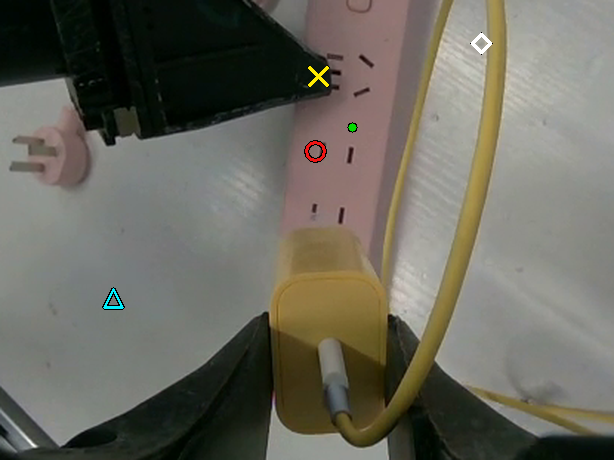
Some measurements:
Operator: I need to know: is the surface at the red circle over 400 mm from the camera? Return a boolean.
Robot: False
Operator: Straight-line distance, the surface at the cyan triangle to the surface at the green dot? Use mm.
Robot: About 203 mm
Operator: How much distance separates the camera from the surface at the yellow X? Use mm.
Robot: About 247 mm
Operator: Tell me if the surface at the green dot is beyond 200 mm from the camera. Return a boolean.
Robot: True
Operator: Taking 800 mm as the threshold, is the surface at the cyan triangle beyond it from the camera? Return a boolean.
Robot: False
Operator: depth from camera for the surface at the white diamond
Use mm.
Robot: About 264 mm
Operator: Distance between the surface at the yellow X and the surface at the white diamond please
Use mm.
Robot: About 79 mm
